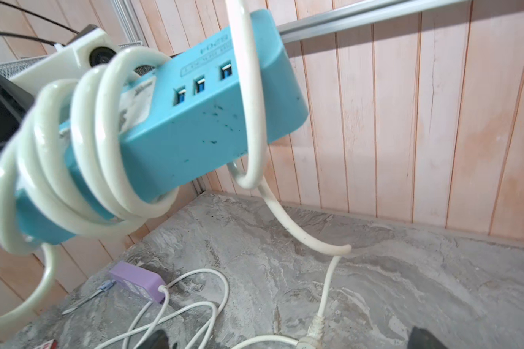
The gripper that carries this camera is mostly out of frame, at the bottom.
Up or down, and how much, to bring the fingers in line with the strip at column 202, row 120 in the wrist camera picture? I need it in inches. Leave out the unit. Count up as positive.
2.7

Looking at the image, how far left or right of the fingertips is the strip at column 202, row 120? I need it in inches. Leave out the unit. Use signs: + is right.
-1.4

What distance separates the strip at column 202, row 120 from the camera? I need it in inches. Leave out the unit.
3.9

